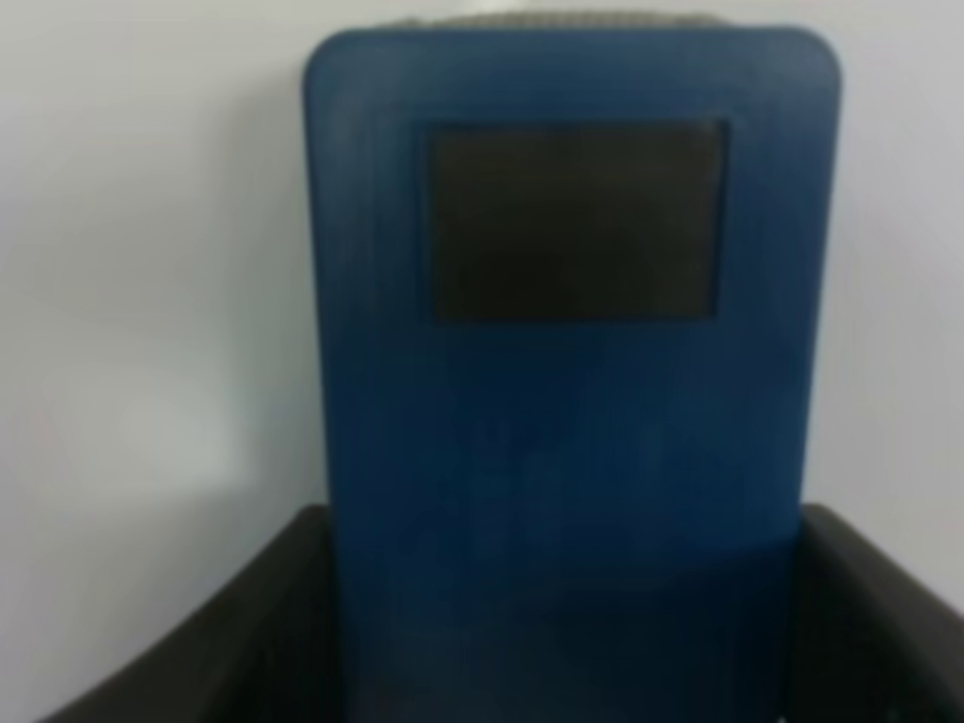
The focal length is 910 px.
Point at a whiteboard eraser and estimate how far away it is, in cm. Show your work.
Location: (573, 392)
Edge pixels: (323, 375), (812, 375)
Span in pixels = 812 − 323 = 489 px
Real span ≈ 5.2 cm
Depth = focal length × real span / span in pixels = 910 × 5.2 / 489 = 9.7 cm
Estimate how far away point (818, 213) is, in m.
0.09
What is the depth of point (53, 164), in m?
0.12
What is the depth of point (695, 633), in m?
0.10
